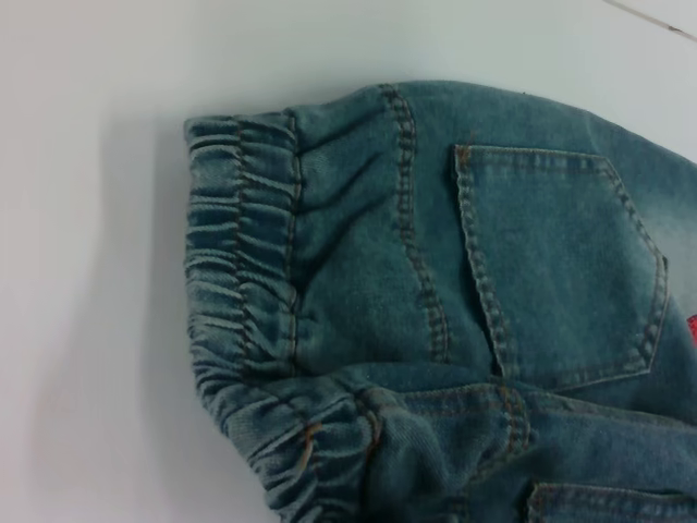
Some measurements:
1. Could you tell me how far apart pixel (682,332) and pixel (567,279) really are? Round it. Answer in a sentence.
The straight-line distance between pixel (682,332) and pixel (567,279) is 6 cm.
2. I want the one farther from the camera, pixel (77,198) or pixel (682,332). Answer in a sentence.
From the camera's viewpoint, the farther of pixel (77,198) and pixel (682,332) is pixel (682,332).
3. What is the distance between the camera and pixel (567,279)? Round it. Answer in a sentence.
Seen from the camera, pixel (567,279) lies at a depth of 31 cm.
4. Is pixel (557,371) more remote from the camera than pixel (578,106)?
no
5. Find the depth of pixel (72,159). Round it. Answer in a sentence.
The camera sees pixel (72,159) at a depth of 22 cm.
